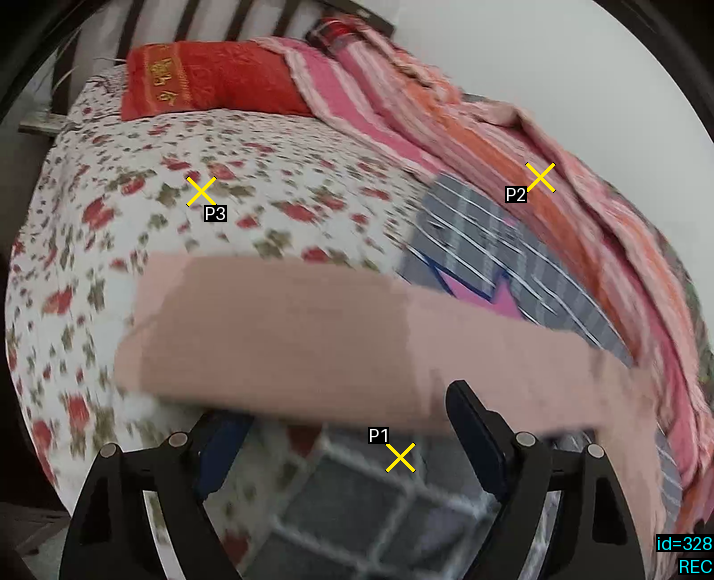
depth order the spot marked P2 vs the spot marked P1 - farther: the spot marked P2
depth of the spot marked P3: 148 mm
